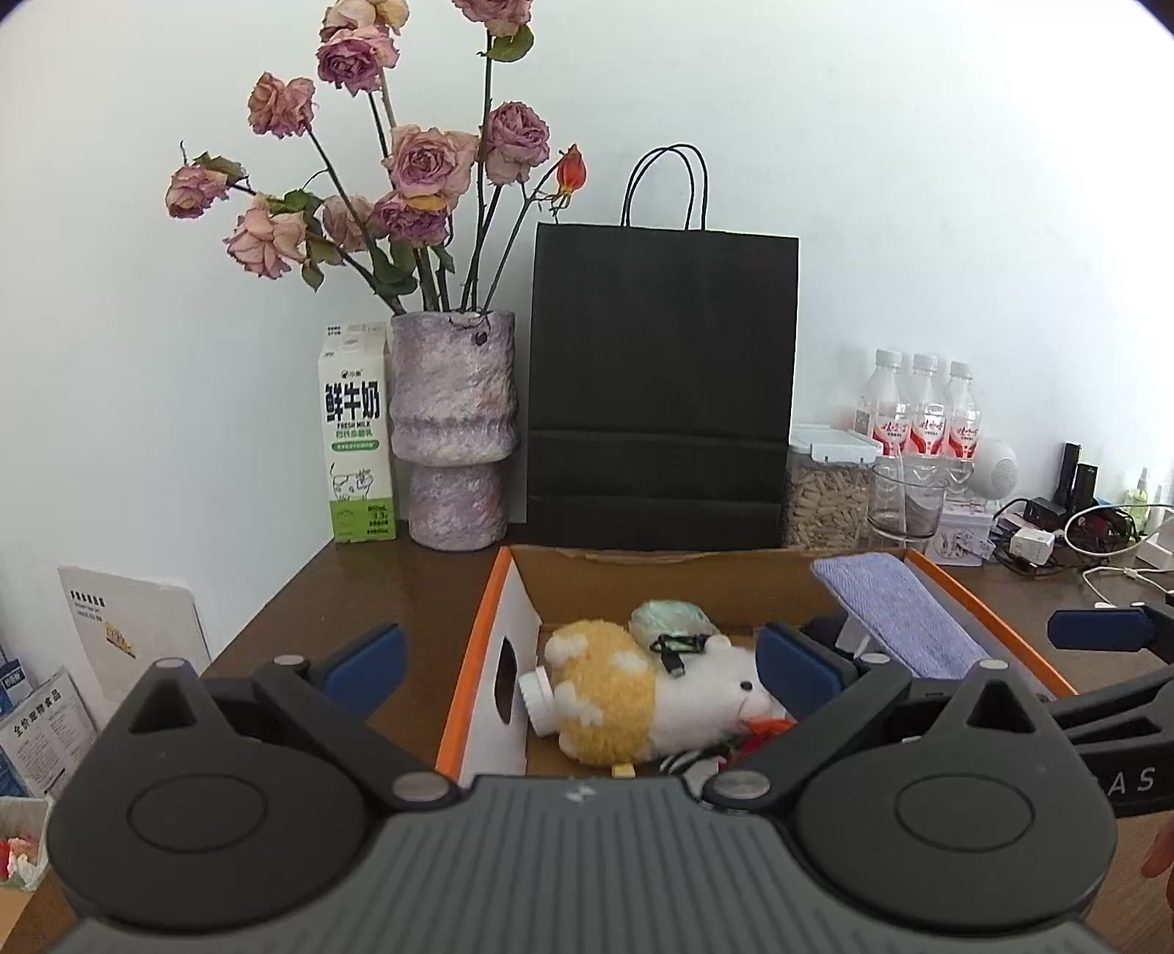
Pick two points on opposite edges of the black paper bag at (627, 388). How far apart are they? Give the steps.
Physical span ~ 25.7 cm
Edges: (525, 383), (791, 397)
Span in the image = sqrt((791 - 525)**2 + (397 - 383)**2) = 266 px
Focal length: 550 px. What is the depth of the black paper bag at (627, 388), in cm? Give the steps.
Depth = focal length * physical span / span in the image = 550 * 25.7 / 266 = 53.1 cm
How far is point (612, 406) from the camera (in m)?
0.518
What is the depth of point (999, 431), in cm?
62.2
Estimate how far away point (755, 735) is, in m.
0.247
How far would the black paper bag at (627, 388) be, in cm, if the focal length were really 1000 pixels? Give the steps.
Depth = focal length * physical span / span in the image = 1000 * 25.7 / 266 = 96.6 cm
